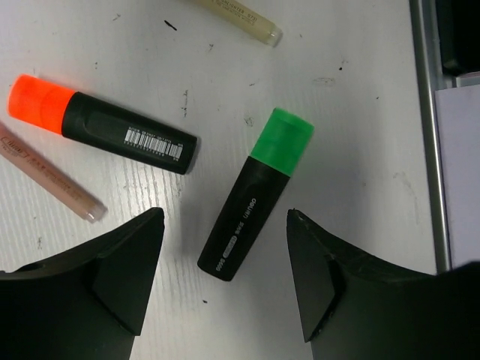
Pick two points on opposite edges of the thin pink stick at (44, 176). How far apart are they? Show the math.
Actual span ≈ 1.4 cm
Edges: (39, 184), (54, 165)
Span in pixels = √((54 - 39)² + (184 - 165)²) = 24 px
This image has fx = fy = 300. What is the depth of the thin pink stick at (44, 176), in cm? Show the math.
Distance = focal length · actual span / span in pixels = 300 · 1.4 / 24 = 17.5 cm
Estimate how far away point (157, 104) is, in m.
0.178
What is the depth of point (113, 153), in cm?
17.2
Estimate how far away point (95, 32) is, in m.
0.174
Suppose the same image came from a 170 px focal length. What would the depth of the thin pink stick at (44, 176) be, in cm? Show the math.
Distance = focal length · actual span / span in pixels = 170 · 1.4 / 24 = 9.9 cm
